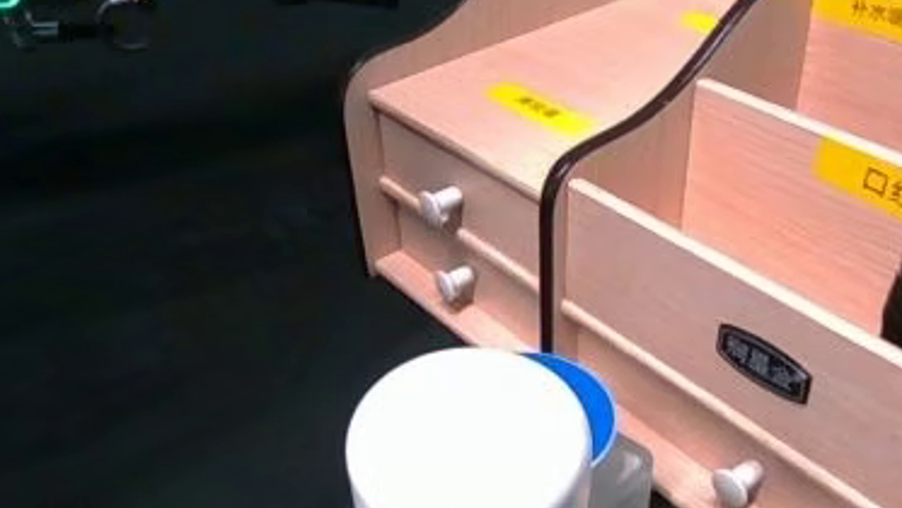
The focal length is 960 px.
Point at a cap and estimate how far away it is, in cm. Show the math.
Position in the image: (470, 441)
Opposite edges: (351, 488), (588, 488)
Size in the image = 588 − 351 = 237 px
Real size ≈ 3.2 cm
Distance from the camera = focal length × real size ÷ size in the image = 960 × 3.2 ÷ 237 = 13.0 cm
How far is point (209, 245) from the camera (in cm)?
43.7
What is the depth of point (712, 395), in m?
0.278
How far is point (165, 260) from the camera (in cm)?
43.0
